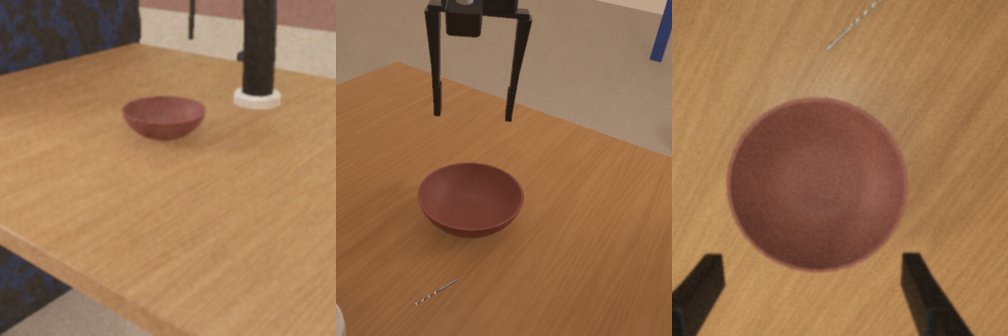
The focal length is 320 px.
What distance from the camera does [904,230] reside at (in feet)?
0.98

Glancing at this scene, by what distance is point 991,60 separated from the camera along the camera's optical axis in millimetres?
270

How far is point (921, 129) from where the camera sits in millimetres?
280

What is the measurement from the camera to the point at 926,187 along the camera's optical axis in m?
0.29

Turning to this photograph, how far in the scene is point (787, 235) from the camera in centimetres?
27.5

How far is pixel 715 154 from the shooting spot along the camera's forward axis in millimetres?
277

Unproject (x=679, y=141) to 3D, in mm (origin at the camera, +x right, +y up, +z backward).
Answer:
(-143, 23, -274)

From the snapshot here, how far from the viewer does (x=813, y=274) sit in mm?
304

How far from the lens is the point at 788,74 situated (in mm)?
266

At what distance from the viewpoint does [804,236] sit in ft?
0.92
